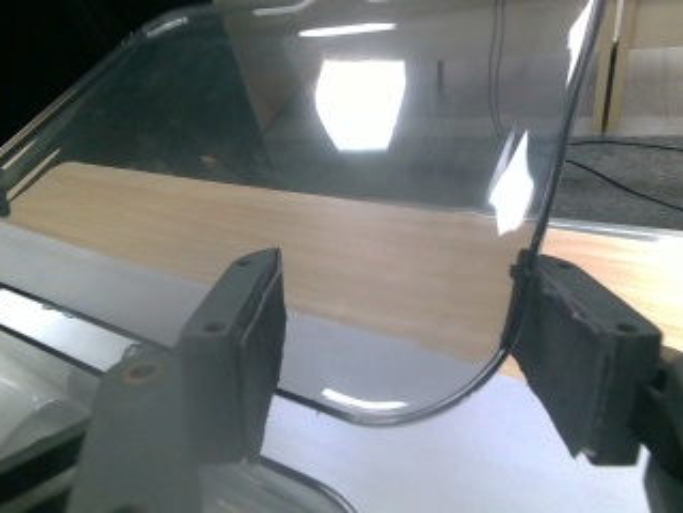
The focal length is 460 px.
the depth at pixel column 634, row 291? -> 0.21 meters.
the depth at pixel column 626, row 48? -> 1.06 meters.
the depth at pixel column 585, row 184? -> 1.15 meters.
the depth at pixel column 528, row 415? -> 0.17 meters.
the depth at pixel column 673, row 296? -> 0.21 meters.
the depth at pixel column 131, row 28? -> 1.18 meters.
